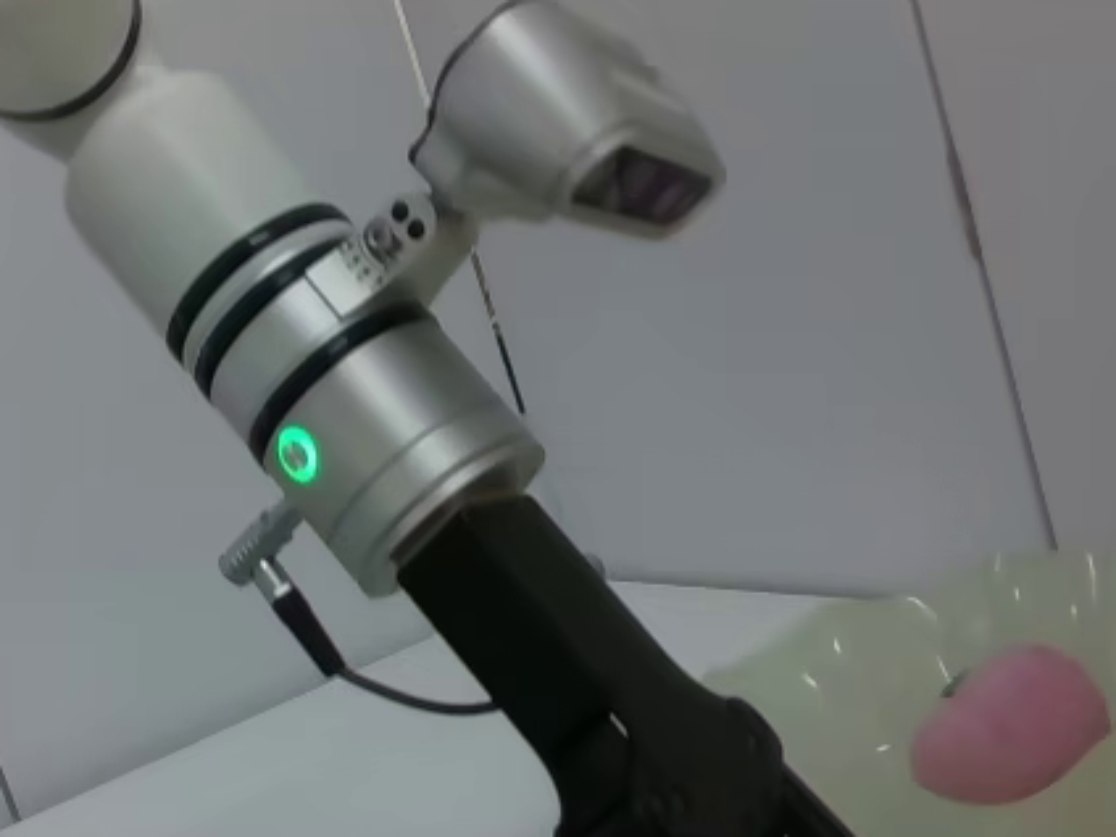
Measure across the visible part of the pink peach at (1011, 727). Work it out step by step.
Physical span ≈ 6.3 cm
Edge pixels: (930, 789), (1086, 672)
Span in pixels = √((1086 − 930)² + (789 − 672)²) = 195 px
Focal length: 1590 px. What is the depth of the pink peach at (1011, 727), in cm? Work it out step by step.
Distance = focal length × physical span / span in pixels = 1590 × 6.3 / 195 = 51.4 cm
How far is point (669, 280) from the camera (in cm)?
87.3
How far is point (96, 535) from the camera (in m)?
0.967
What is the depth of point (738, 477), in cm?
87.9
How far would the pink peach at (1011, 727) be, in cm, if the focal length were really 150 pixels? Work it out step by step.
Distance = focal length × physical span / span in pixels = 150 × 6.3 / 195 = 4.8 cm
